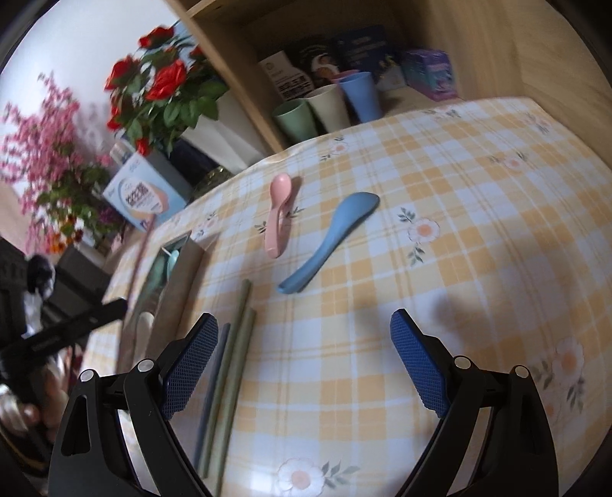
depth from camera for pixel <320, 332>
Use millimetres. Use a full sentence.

The distance between the lens and pixel <320, 332> is 187 millimetres.

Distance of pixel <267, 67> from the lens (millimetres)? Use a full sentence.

Pixel <267, 67> has a depth from the camera of 435 millimetres.

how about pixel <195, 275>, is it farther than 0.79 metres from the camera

Nope.

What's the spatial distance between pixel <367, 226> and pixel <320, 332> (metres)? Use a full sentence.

Taking depth into account, pixel <367, 226> and pixel <320, 332> are 0.114 metres apart.

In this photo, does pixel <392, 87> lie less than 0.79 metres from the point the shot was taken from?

Yep.

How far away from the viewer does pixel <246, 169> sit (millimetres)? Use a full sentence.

Measured from the camera, pixel <246, 169> is 469 millimetres away.

